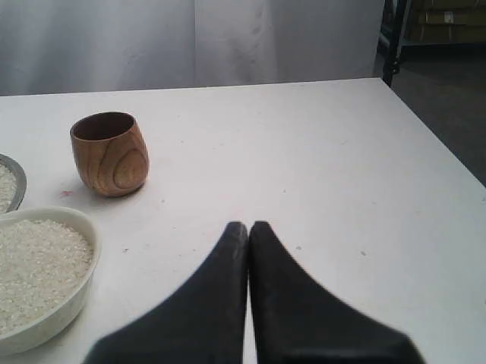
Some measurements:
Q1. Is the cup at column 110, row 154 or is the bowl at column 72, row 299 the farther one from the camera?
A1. It's the cup.

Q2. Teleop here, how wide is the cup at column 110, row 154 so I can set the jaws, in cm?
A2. Maybe 7.2 centimeters.

